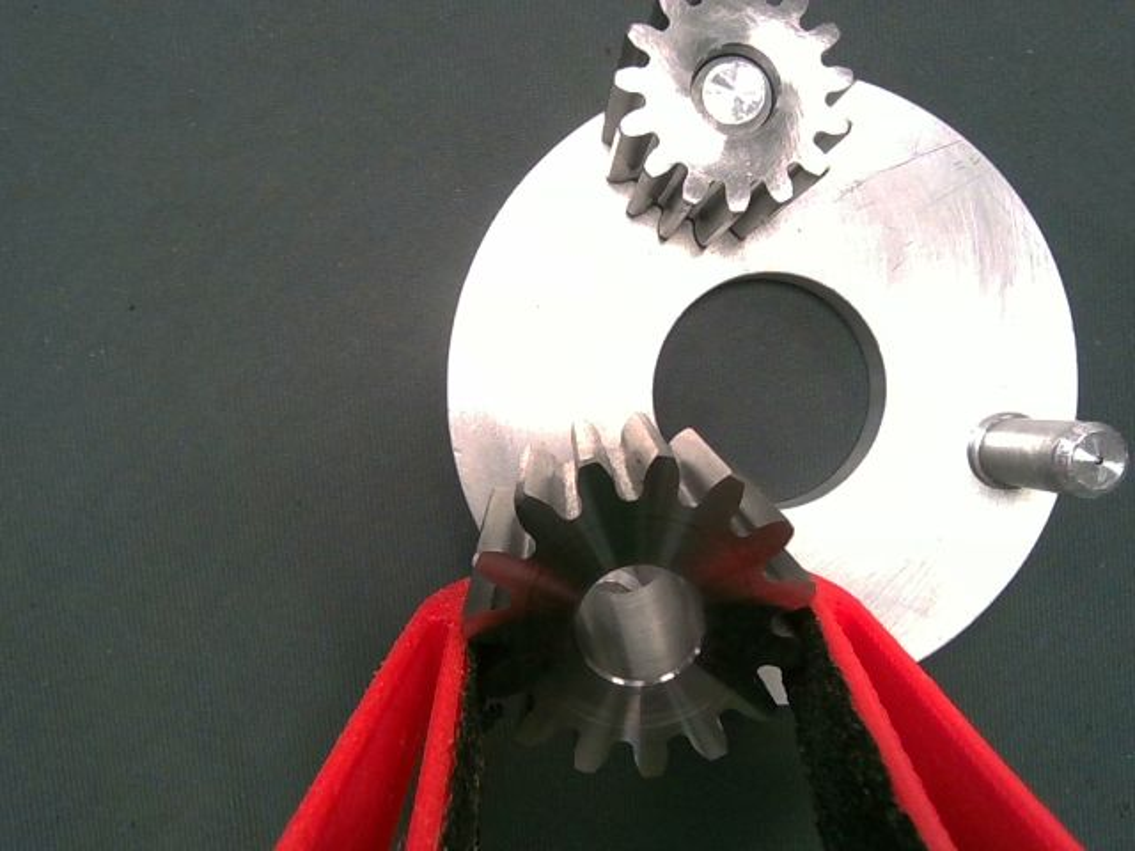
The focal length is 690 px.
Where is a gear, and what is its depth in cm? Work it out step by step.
Position in the image: (719, 110)
Opposite edges: (605, 122), (846, 122)
Size in the image = 846 − 605 = 241 px
True size ≈ 4.3 cm
Depth = focal length × true size / size in the image = 690 × 4.3 / 241 = 12.3 cm
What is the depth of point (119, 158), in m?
0.143
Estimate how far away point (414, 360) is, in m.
0.147
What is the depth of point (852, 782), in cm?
7.0
